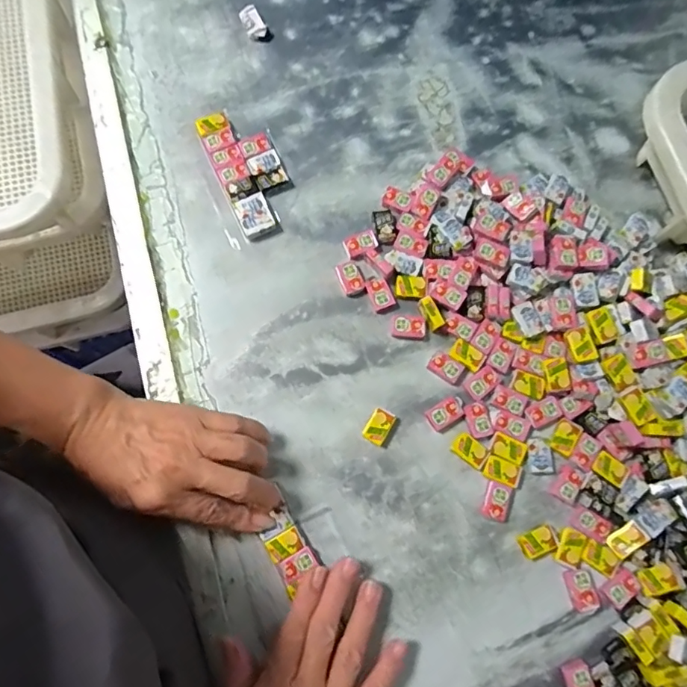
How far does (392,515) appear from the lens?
0.38 metres

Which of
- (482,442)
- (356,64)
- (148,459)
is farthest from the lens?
(356,64)

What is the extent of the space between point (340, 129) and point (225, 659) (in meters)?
0.42

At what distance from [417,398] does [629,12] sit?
0.43m

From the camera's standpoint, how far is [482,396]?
0.40 meters

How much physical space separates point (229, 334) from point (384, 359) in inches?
4.97

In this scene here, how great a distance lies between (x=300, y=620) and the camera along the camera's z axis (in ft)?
1.12

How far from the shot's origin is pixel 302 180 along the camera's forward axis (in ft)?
1.47

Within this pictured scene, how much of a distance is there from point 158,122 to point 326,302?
22.8 cm

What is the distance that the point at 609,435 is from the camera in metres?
0.39

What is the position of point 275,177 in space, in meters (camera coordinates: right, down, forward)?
(-0.058, -0.141, 0.436)

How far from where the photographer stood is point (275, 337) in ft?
1.34

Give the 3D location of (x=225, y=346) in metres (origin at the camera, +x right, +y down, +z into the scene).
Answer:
(-0.094, 0.002, 0.409)

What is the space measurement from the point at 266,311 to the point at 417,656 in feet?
0.91

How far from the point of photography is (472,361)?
1.315 feet

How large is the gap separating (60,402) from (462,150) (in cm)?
37.7

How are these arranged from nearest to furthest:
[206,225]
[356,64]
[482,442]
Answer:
[482,442]
[206,225]
[356,64]

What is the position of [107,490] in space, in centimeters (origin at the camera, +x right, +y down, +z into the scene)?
(-15.4, 9.6, 33.3)

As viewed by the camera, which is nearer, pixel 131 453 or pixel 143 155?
pixel 131 453

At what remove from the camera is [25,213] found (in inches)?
15.78

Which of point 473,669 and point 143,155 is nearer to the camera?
point 473,669

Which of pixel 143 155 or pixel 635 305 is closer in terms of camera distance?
pixel 635 305

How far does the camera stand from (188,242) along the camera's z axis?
0.43 metres
